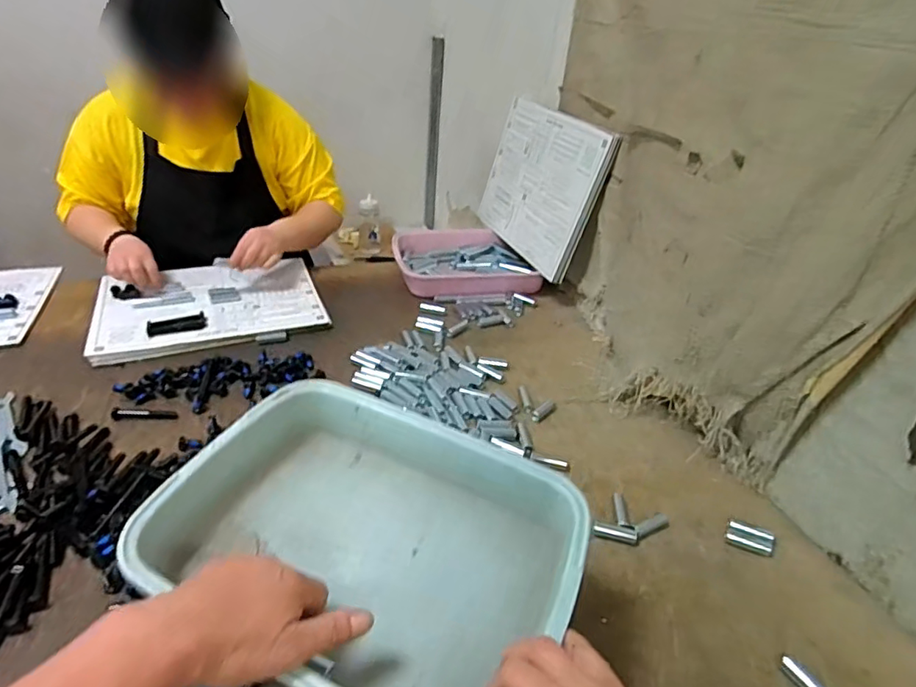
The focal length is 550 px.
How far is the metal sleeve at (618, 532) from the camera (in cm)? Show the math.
Edges: (592, 528), (638, 540)
Real span ≈ 5.6 cm
Apparent span = √((638 − 592)² + (540 − 528)²) = 48 px
Depth = focal length × real span / apparent span = 550 × 5.6 / 48 = 64.2 cm
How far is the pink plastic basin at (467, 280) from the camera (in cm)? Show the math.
Edges: (402, 277), (540, 274)
Real span ≈ 31.0 cm
Apparent span = √((540 − 402)² + (277 − 274)²) = 138 px
Depth = focal length × real span / apparent span = 550 × 31.0 / 138 = 123.6 cm
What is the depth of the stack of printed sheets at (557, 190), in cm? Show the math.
Edges: (607, 130), (545, 279)
Real span ≈ 33.8 cm
Apparent span = √((607 − 545)² + (279 − 130)²) = 161 px
Depth = focal length × real span / apparent span = 550 × 33.8 / 161 = 115.5 cm
